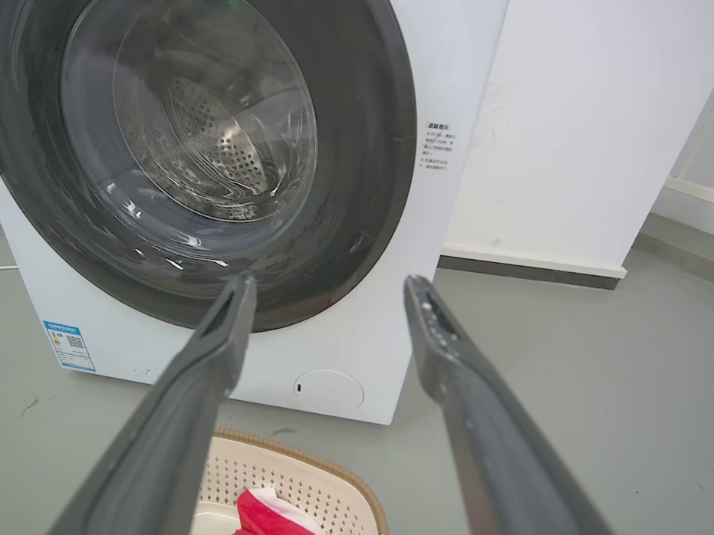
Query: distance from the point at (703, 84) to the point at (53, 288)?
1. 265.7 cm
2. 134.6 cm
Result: 2.
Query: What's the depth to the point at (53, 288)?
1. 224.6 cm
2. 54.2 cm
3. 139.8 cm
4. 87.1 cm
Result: 2.
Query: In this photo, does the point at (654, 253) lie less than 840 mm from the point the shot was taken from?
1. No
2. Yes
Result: 1.
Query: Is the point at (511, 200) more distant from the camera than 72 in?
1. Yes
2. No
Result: 2.
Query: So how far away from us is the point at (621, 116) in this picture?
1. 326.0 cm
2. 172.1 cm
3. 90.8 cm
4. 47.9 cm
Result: 3.
